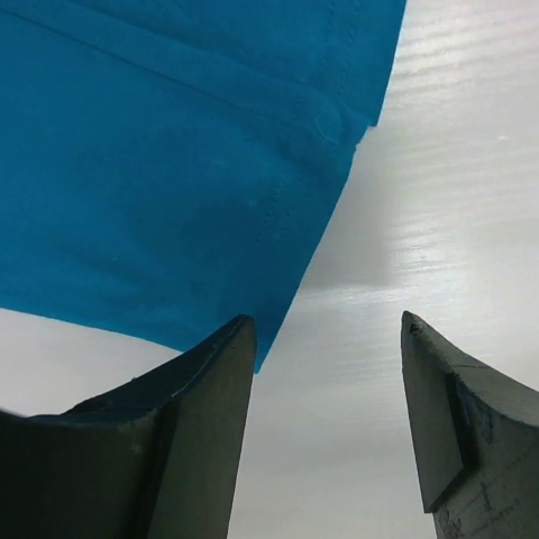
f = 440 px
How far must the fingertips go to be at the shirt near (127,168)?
That's about 3.3 inches.
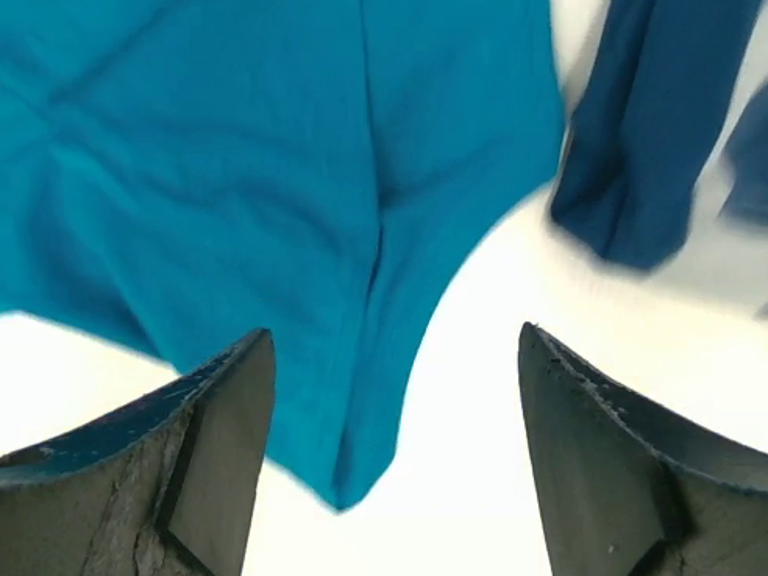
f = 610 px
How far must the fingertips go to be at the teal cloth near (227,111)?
That's about 6.2 inches.
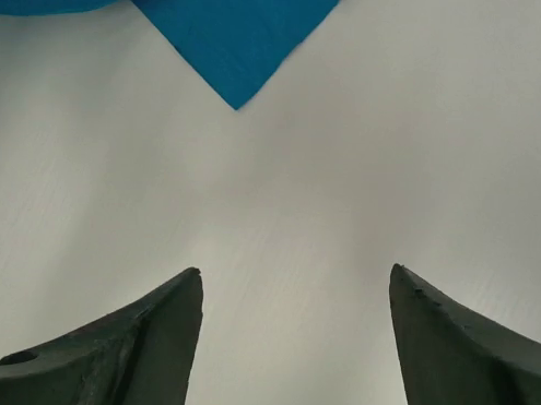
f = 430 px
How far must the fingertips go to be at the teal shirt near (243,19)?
That's about 11.5 inches.
